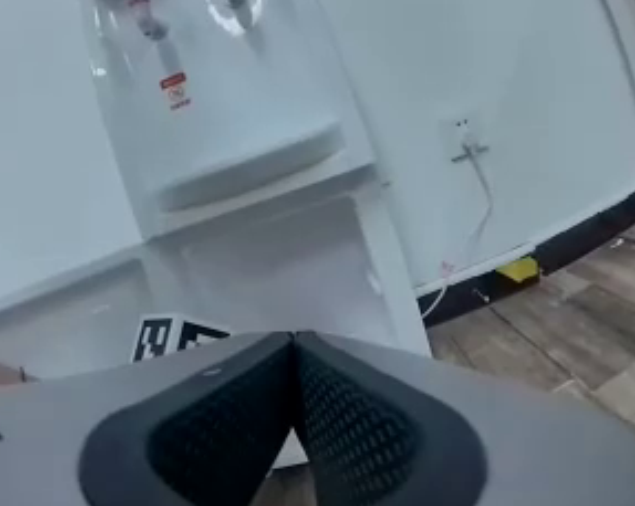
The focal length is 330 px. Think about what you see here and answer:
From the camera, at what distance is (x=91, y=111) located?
0.597 meters

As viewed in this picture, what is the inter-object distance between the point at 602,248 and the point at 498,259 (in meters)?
0.288

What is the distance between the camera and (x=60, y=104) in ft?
1.936

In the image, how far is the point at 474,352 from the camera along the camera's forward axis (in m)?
0.596

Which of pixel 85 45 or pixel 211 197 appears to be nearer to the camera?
pixel 211 197

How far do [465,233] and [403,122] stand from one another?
26.7cm

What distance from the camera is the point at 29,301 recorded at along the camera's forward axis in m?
0.332

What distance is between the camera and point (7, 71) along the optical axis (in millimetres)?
560

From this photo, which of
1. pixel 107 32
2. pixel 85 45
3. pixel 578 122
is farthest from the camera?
pixel 578 122

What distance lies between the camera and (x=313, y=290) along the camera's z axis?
1.498 ft

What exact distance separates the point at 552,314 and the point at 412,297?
35.8cm

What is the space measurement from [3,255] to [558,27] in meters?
1.490

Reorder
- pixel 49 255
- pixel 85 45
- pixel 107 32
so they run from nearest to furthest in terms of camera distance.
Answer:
pixel 107 32 < pixel 85 45 < pixel 49 255

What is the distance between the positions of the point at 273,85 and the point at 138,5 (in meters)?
0.190

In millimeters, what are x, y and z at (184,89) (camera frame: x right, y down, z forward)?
(-166, -196, 358)

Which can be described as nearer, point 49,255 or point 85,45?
point 85,45

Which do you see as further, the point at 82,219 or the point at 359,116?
the point at 82,219

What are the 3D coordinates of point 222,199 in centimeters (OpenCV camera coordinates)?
(-10.6, -5.7, 36.1)

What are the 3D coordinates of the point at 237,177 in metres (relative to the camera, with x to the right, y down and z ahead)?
(-0.084, -0.077, 0.337)

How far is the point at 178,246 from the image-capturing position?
0.413 metres

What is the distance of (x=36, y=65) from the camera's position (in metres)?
0.560

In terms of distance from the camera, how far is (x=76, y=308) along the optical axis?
0.367 meters

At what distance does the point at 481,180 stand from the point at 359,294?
0.393 metres
